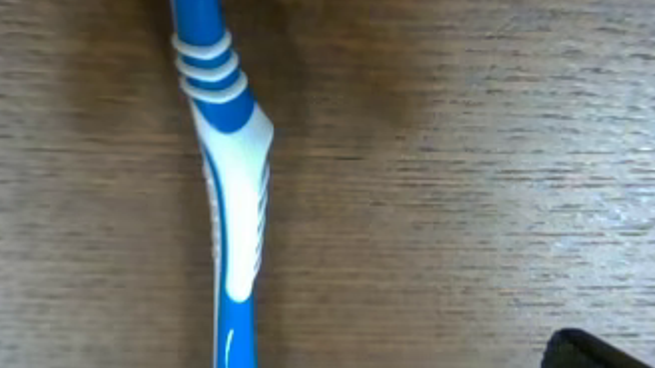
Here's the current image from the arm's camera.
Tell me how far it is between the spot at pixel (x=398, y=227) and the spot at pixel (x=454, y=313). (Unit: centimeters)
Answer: The real-world distance between the spot at pixel (x=398, y=227) and the spot at pixel (x=454, y=313) is approximately 2.8 cm.
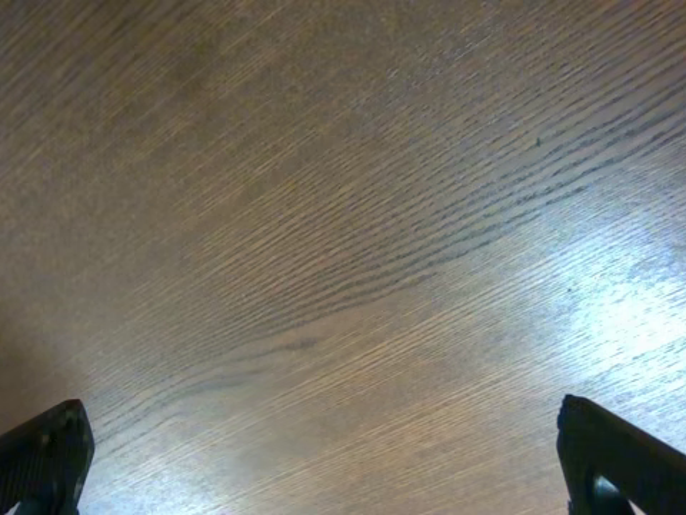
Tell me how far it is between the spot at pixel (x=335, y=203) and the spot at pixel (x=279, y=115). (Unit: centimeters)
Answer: The real-world distance between the spot at pixel (x=335, y=203) and the spot at pixel (x=279, y=115) is approximately 5.1 cm.
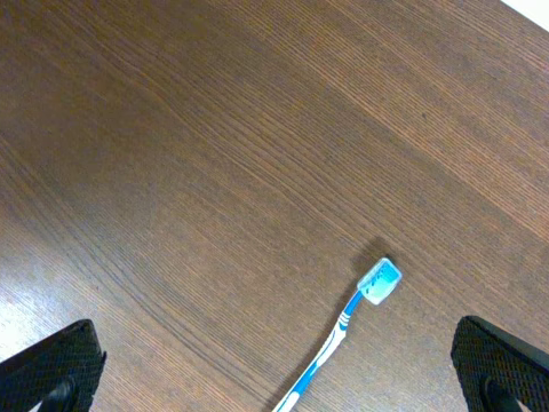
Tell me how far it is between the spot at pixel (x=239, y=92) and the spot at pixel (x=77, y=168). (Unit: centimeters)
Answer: The real-world distance between the spot at pixel (x=239, y=92) and the spot at pixel (x=77, y=168) is approximately 17.2 cm.
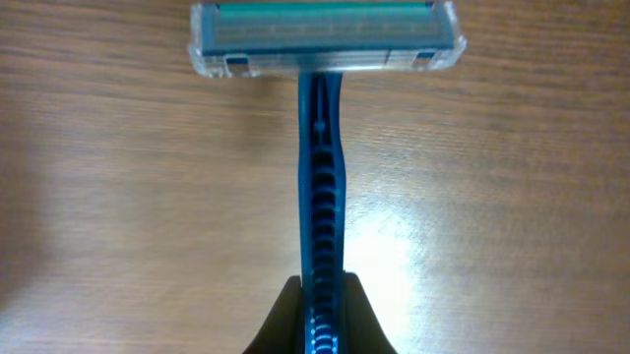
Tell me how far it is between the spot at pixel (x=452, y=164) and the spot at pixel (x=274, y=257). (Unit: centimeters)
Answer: The real-world distance between the spot at pixel (x=452, y=164) and the spot at pixel (x=274, y=257) is approximately 10.3 cm.
